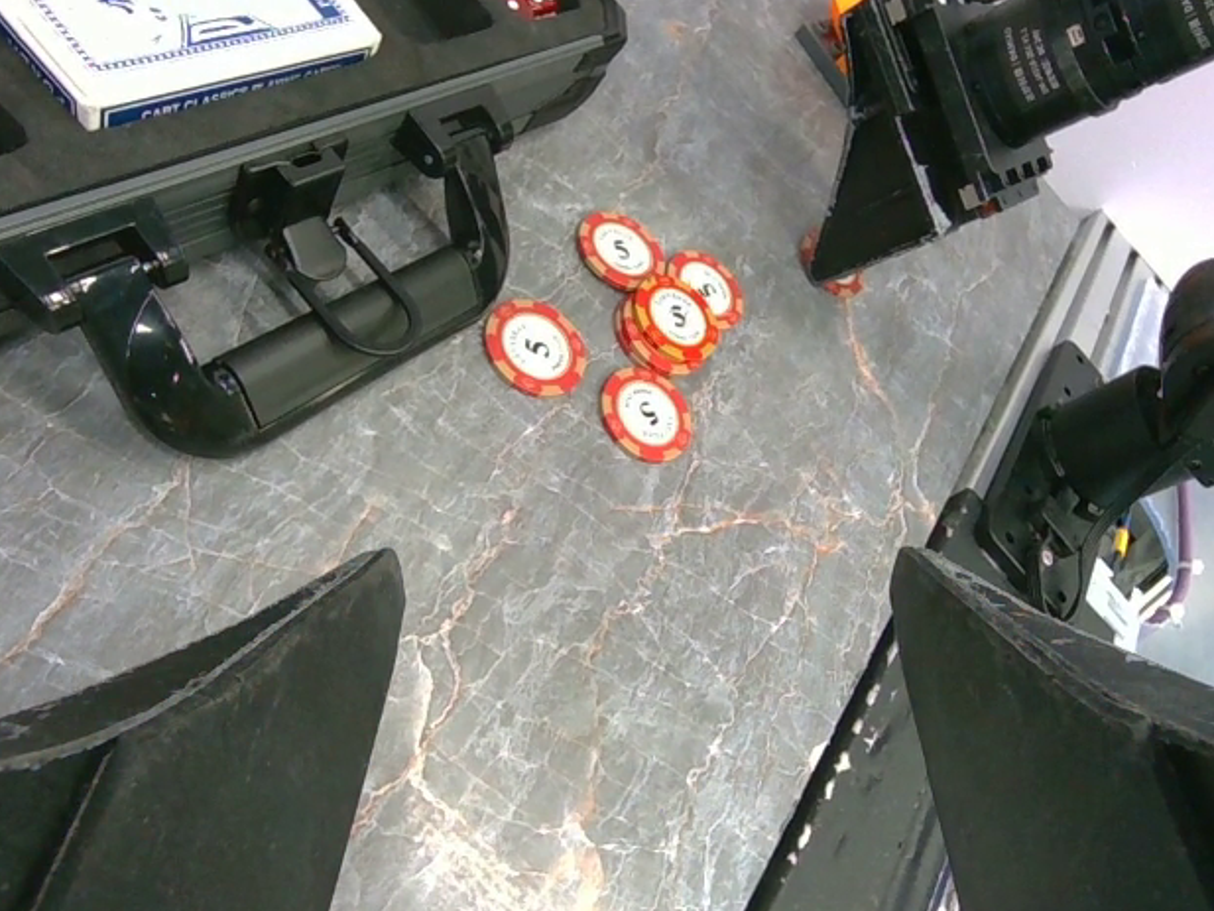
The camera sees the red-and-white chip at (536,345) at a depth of 31.2 centimeters.
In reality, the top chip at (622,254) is 3.5 centimeters wide.
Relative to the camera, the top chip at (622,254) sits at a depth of 35.1 centimeters.
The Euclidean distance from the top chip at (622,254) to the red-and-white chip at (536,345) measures 6.6 centimeters.
